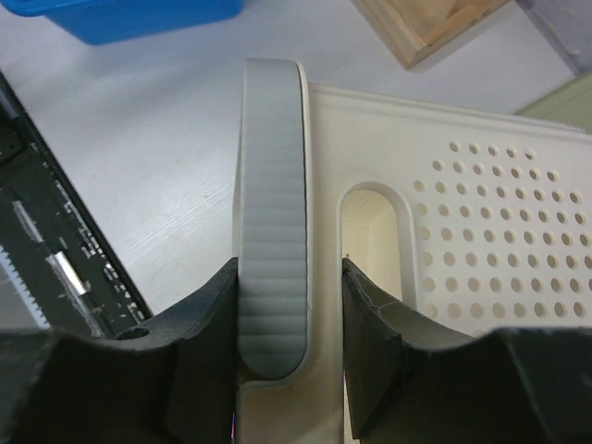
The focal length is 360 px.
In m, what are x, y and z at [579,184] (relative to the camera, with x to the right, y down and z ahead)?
(0.158, -0.022, 0.200)

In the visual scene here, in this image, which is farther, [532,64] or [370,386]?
[532,64]

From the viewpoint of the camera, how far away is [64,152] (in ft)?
1.72

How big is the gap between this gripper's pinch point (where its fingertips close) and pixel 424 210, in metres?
0.07

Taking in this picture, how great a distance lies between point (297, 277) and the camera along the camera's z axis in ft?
0.41

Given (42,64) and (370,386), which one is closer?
(370,386)

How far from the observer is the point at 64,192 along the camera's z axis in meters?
0.52

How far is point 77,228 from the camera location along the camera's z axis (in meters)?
0.51

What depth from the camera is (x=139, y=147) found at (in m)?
0.52

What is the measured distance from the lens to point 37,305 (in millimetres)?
500

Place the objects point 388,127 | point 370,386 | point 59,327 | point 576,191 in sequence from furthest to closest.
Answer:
1. point 59,327
2. point 576,191
3. point 388,127
4. point 370,386

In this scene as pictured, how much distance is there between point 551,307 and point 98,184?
21.43 inches

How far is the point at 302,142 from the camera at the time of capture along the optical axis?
0.14m

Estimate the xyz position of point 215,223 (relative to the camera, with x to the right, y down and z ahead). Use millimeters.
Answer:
(-113, 0, 511)

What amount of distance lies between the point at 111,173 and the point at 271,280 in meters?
0.48

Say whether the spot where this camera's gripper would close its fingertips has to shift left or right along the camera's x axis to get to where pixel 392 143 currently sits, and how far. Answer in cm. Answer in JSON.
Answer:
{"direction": "right", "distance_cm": 4.7}

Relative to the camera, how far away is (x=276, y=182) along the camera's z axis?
0.13 meters

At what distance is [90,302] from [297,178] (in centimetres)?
48.3

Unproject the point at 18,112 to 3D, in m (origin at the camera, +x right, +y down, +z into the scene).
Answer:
(-0.412, -0.164, 0.529)

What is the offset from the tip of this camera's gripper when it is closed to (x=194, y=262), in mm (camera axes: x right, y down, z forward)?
(-140, 38, 358)

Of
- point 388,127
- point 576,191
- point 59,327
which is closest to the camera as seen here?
point 388,127

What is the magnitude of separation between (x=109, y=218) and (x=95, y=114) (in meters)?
0.16

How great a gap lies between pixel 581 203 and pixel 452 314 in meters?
0.11

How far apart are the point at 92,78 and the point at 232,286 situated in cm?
56.1

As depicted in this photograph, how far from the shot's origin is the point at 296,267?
0.412 ft

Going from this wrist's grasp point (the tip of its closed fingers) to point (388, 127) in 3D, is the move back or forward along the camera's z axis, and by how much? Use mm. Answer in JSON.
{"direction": "forward", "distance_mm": 21}

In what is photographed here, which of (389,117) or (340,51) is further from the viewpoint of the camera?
(340,51)
